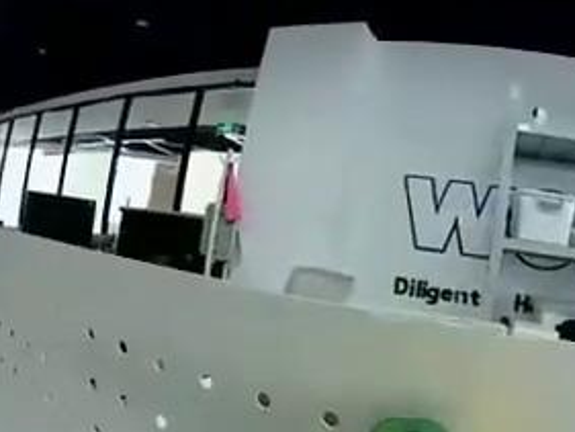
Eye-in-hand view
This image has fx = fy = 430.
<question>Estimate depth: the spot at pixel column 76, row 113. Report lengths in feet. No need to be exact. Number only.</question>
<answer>16</answer>
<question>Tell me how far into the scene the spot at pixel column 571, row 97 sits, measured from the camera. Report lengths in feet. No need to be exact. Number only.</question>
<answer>7</answer>
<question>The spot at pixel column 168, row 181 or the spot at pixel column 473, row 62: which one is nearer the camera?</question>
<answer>spot at pixel column 473, row 62</answer>
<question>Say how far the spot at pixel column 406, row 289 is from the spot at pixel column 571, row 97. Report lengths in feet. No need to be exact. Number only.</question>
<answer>5</answer>
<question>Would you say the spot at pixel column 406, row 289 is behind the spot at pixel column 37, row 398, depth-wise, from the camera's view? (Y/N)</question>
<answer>Y</answer>
